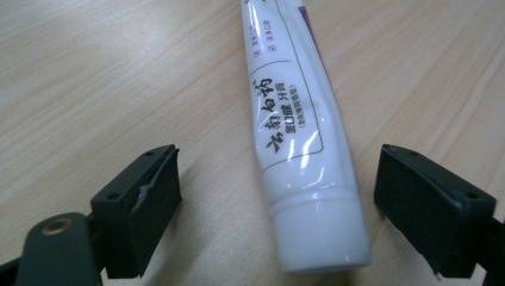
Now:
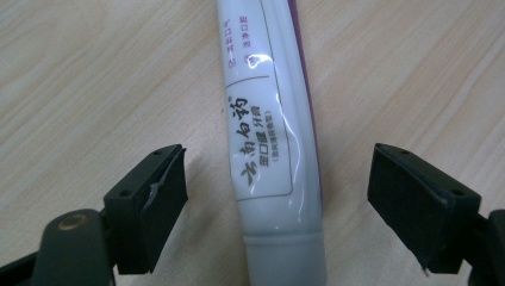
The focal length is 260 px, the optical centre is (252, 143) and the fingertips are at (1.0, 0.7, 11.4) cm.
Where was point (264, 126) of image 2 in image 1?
[289, 98]
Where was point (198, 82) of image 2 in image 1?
[221, 86]
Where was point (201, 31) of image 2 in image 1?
[227, 48]
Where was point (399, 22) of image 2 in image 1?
[402, 41]
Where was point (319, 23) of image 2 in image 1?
[330, 43]
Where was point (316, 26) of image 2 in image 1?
[328, 45]
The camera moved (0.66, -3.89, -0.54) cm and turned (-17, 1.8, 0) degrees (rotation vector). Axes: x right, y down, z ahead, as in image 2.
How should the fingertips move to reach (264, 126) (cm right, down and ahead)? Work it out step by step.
In image 1: (289, 98)
Lens distortion: small
Without the rotation = (289, 98) rotated by (17, -1.8, 0) degrees = (284, 12)
Parallax in y = 12 - 126 = -114 px
Pixels from centre = 12 - 143 = -131 px
Depth = (focal length · move down - pixels from centre · move ahead) / parallax = (260 · (-3.89) - (-131) · (-0.54)) / (-114) = (-1011.4 - 70.74) / (-114) = -1082.14 / (-114) = 9.5 cm
Right of the camera = (x - centre x) · depth / focal length = (264 - 252) · 9.5 / 260 = 0.4 cm
Down from the camera = (y - centre y) · depth / focal length = (126 - 143) · 9.5 / 260 = -0.6 cm
From the fingertips = (right, down, depth) - fingertips = (0.4, -0.6, 9.5) - (1.0, 0.7, 11.4) = (-0.6, -1.3, -1.9) cm
If I closed now, would that point be between the fingertips? no
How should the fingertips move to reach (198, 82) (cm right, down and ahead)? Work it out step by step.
In image 1: (221, 86)
Lens distortion: small
Without the rotation = (221, 86) rotated by (17, -1.8, 0) degrees = (208, -4)
Parallax in y = -4 - 82 = -86 px
Pixels from centre = -4 - 143 = -147 px
Depth = (focal length · move down - pixels from centre · move ahead) / parallax = (260 · (-3.89) - (-147) · (-0.54)) / (-86) = (-1011.4 - 79.38) / (-86) = -1090.78 / (-86) = 12.7 cm
Right of the camera = (x - centre x) · depth / focal length = (198 - 252) · 12.7 / 260 = -2.6 cm
Down from the camera = (y - centre y) · depth / focal length = (82 - 143) · 12.7 / 260 = -3.0 cm
From the fingertips = (right, down, depth) - fingertips = (-2.6, -3.0, 12.7) - (1.0, 0.7, 11.4) = (-3.6, -3.7, 1.3) cm
If I closed now, would that point be between the fingertips? no
